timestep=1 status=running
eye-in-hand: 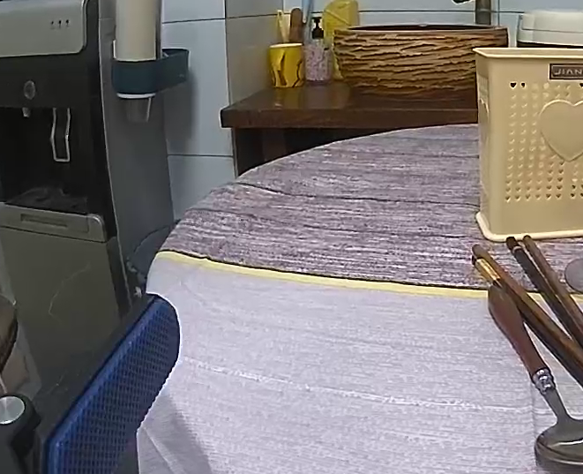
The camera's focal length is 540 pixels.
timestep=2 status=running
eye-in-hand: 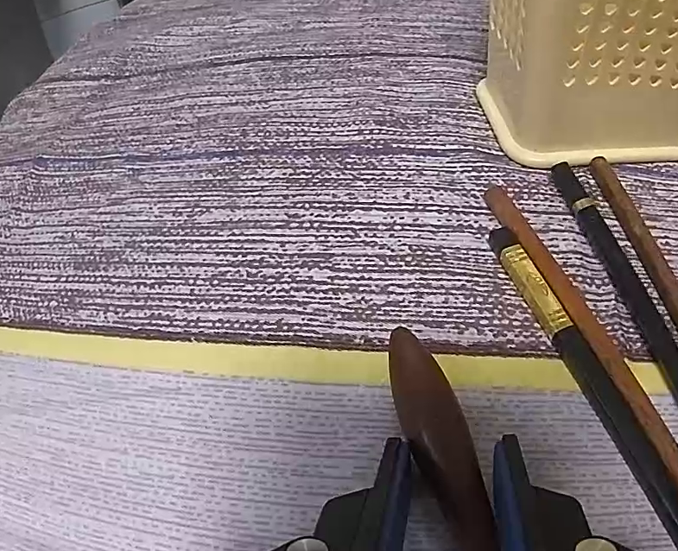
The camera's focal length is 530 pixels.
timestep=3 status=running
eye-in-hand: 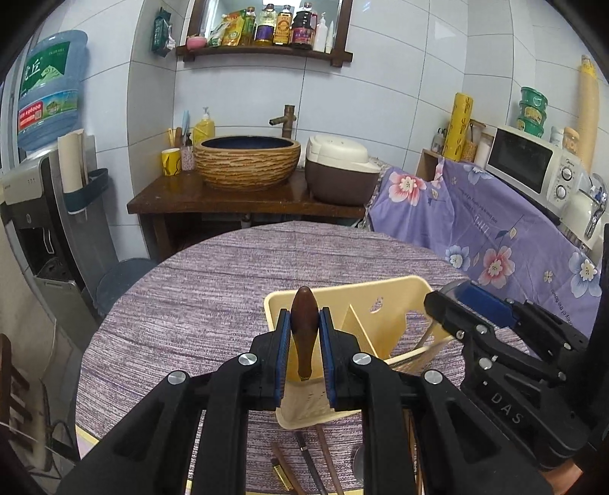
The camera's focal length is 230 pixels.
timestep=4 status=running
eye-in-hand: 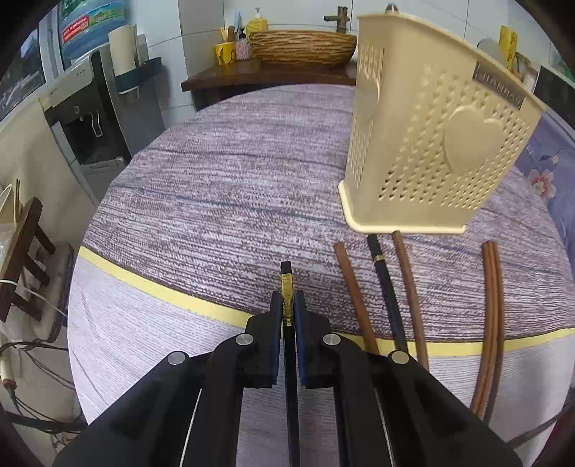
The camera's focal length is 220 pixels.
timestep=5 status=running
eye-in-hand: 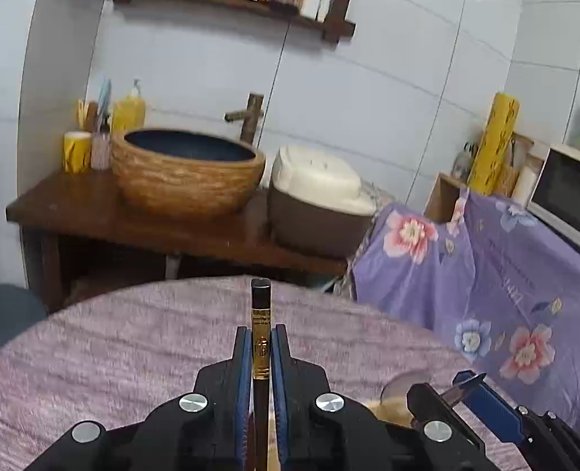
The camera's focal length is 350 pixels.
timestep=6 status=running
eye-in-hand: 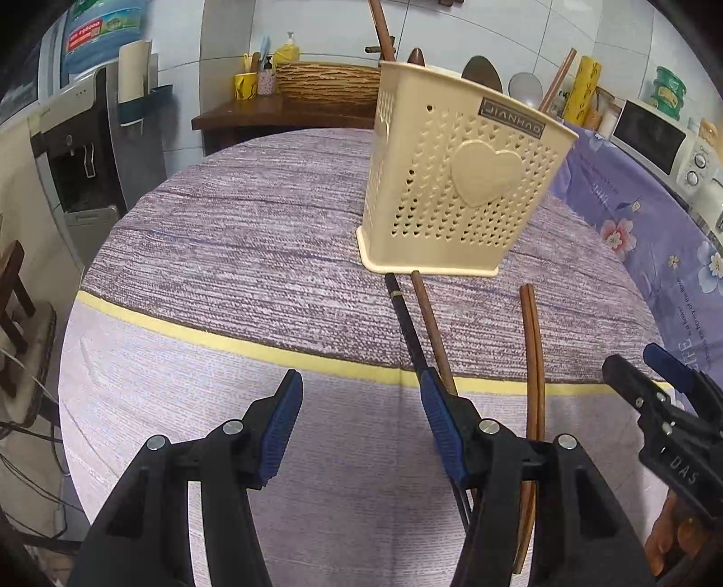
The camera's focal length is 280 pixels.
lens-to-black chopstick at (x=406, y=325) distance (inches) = 7.2
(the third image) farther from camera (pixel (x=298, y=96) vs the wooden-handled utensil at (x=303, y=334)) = pixel (x=298, y=96)
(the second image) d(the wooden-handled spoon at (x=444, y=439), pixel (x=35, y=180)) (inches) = 8.5
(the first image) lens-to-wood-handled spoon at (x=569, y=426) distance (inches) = 8.7
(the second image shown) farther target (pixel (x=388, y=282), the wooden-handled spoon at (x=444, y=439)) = pixel (x=388, y=282)
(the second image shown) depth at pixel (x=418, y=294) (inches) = 6.1
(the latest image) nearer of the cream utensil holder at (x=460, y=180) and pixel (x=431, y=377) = pixel (x=431, y=377)
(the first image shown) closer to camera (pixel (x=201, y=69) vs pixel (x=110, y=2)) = pixel (x=110, y=2)
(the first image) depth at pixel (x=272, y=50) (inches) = 50.6
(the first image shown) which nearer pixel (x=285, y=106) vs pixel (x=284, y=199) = pixel (x=284, y=199)
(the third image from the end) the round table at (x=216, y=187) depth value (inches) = 7.8
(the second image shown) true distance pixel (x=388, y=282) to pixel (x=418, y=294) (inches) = 0.4
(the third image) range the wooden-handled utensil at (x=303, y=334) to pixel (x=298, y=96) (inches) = 41.8
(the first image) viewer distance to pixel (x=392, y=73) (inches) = 39.3
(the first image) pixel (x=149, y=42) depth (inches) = 36.1
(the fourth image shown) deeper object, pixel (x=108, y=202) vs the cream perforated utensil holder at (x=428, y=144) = pixel (x=108, y=202)
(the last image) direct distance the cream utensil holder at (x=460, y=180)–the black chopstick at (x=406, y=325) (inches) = 4.1
